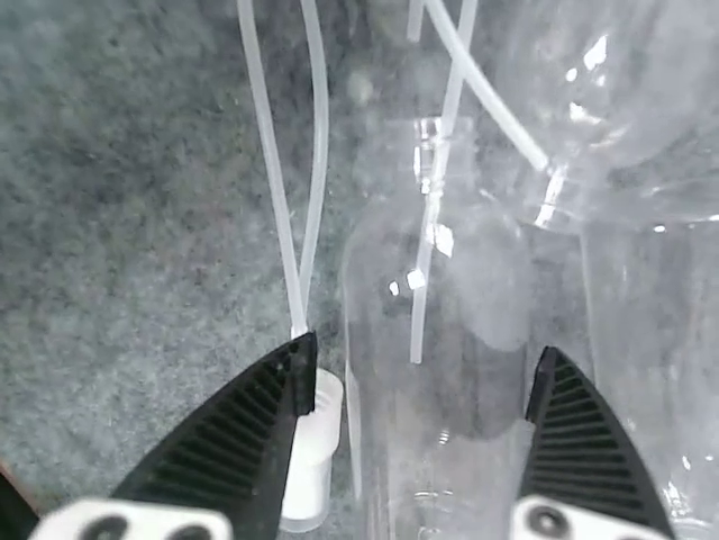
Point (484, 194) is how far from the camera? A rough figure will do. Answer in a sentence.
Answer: The distance between the lens and point (484, 194) is 13 cm.
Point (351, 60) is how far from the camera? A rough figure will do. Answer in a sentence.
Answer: The distance between the lens and point (351, 60) is 12 cm.
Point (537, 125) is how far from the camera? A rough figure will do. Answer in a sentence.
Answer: The distance between the lens and point (537, 125) is 13 cm.
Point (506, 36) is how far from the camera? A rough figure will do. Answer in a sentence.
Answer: The distance between the lens and point (506, 36) is 12 cm.
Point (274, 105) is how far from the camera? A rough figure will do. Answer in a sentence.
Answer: The distance between the lens and point (274, 105) is 12 cm.
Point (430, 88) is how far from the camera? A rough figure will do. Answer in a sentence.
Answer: The distance between the lens and point (430, 88) is 13 cm.
